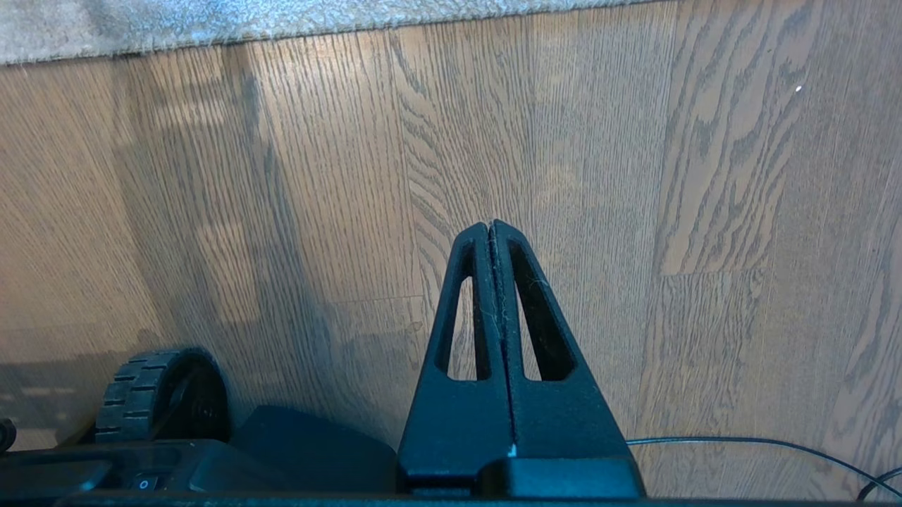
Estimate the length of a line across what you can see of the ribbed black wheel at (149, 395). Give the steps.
True span ~ 12.4 cm
Opposite edges: (103, 396), (225, 394)
Span in the image = sqrt((225 - 103)**2 + (396 - 394)**2) = 122 px
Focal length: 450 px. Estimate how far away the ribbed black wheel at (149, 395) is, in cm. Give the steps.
Distance from the camera = focal length * true span / span in the image = 450 * 12.4 / 122 = 45.7 cm
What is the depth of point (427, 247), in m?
0.478
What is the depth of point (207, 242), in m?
0.479
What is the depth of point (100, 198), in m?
0.459
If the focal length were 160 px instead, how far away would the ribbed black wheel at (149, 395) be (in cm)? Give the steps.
Distance from the camera = focal length * true span / span in the image = 160 * 12.4 / 122 = 16.3 cm
